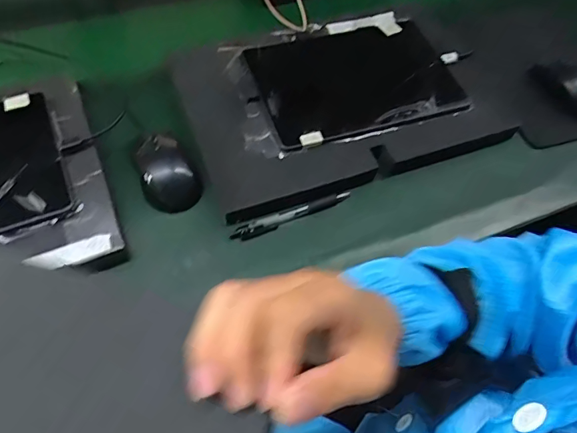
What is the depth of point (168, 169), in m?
0.483
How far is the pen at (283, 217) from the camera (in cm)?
49.4
